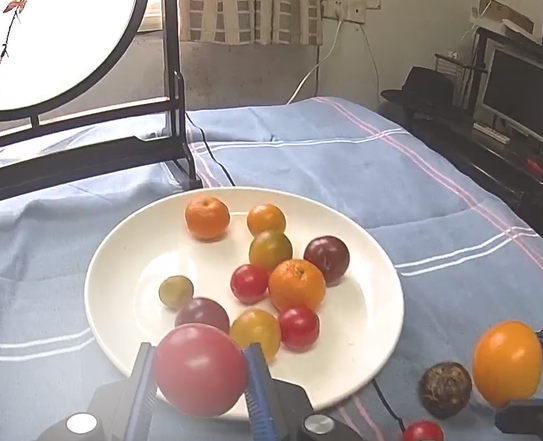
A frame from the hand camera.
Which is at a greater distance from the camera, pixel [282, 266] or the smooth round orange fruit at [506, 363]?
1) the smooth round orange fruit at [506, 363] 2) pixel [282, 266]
2
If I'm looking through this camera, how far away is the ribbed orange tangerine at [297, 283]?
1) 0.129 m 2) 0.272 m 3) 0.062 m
2
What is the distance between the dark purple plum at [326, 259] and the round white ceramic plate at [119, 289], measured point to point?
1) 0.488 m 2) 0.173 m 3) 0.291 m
2
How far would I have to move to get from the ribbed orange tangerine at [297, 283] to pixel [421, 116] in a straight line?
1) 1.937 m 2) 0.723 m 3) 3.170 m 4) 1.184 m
4
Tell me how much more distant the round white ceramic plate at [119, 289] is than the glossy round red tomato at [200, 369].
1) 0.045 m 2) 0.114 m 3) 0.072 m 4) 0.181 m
4
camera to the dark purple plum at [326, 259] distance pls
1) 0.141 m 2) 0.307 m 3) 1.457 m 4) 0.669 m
2
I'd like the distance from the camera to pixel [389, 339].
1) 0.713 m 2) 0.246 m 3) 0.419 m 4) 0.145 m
2
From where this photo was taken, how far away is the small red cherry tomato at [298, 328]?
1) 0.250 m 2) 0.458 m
1
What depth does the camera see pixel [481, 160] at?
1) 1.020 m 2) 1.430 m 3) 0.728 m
1
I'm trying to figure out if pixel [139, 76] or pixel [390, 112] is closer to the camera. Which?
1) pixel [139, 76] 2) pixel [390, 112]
1
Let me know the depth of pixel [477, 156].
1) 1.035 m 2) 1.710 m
1
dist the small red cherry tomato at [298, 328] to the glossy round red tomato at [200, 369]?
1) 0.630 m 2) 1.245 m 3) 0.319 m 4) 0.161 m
4
